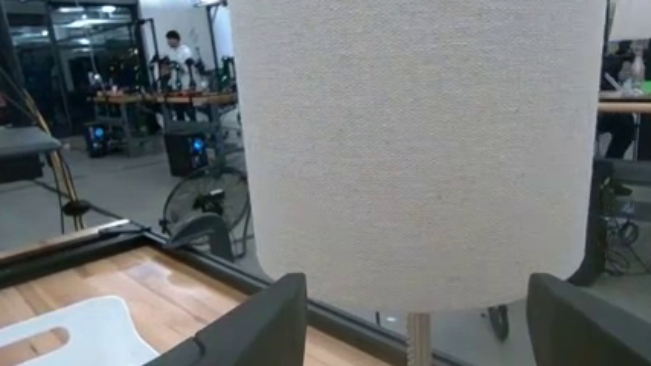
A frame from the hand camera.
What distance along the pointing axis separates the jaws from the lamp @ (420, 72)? About 8.5 centimeters
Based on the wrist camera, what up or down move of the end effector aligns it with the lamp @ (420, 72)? 4.0 centimeters up
